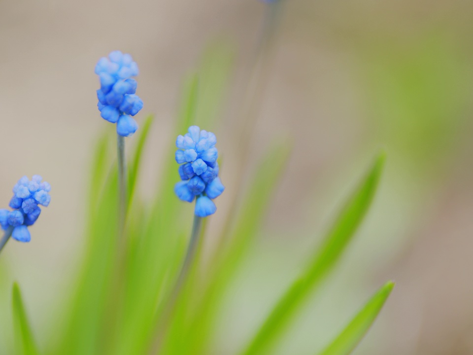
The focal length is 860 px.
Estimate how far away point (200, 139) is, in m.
0.22
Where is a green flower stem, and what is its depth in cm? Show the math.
Location: (177, 287)
Opposite edges: (153, 354), (201, 217)
Size in pixels = sqrt((201 - 153)^2 + (354 - 217)^2) = 145 px
Physical size: about 4.1 cm
Depth = focal length * physical size / size in pixels = 860 * 4.1 / 145 = 24.3 cm
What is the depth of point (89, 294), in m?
0.32
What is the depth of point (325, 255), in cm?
29.3
